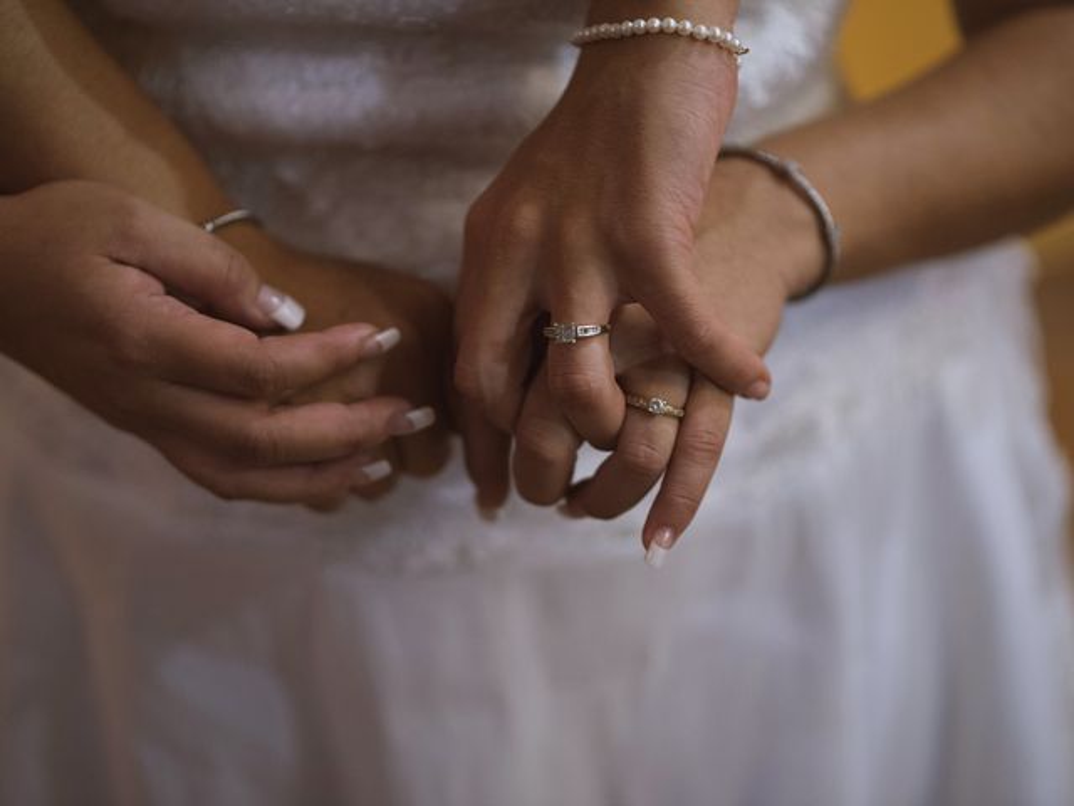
Prompt: how long the pearl bracelet at (x=662, y=27) is? Answer in a sentence.
Response: That's around 5.3 centimeters.

Prompt: Which one's nearer, the silver chain bracelet at (x=808, y=197) or the pearl bracelet at (x=662, y=27)? Answer in a sentence.
Response: That would be the pearl bracelet.

Prompt: So how far away from us is the diamond engagement ring at (x=573, y=331) in this picture? Tell me briefly.
Response: Looks like 46.5 centimeters.

Prompt: Along its longest axis, how long is the diamond engagement ring at (x=573, y=331)? Tell me briefly.
Response: Around 2.0 centimeters, longest side.

